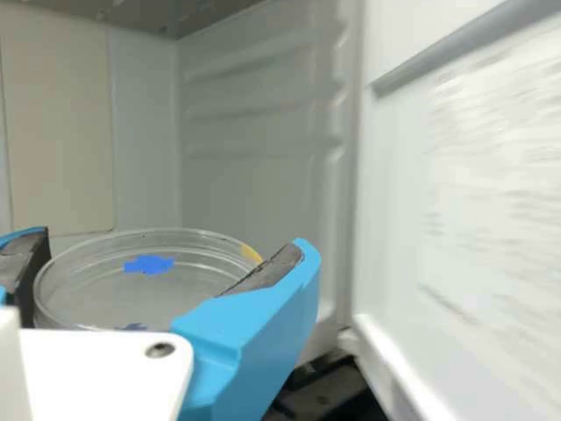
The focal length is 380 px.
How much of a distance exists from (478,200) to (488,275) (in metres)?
0.030

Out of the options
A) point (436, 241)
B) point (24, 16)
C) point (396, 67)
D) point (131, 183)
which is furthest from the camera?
point (131, 183)

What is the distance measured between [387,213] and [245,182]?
0.190 m

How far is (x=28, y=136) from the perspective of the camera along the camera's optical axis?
390mm

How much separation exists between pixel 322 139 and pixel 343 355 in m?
0.192

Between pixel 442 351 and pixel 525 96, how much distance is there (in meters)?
0.118

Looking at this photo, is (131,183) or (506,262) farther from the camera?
(131,183)

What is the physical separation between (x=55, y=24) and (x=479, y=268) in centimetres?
44.2

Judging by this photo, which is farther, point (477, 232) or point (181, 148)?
point (181, 148)

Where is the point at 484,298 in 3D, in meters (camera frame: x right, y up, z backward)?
(0.079, -0.035, -0.152)

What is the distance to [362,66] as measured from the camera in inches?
11.41

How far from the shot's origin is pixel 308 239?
0.340m

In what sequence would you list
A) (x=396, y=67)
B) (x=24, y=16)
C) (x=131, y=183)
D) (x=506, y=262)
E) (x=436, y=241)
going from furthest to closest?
1. (x=131, y=183)
2. (x=24, y=16)
3. (x=396, y=67)
4. (x=436, y=241)
5. (x=506, y=262)

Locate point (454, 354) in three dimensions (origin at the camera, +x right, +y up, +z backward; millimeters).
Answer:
(76, -65, -173)

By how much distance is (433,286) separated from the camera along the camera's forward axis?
19.1 centimetres

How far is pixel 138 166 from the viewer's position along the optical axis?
47.3 cm

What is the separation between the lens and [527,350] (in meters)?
0.129

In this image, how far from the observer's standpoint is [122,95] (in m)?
0.448

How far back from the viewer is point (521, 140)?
0.433ft

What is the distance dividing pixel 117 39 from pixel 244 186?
22.3 cm

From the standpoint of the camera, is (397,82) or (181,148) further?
(181,148)

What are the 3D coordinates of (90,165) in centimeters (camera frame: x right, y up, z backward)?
(-21.8, 5.1, -43.5)

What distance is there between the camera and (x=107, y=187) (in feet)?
1.477
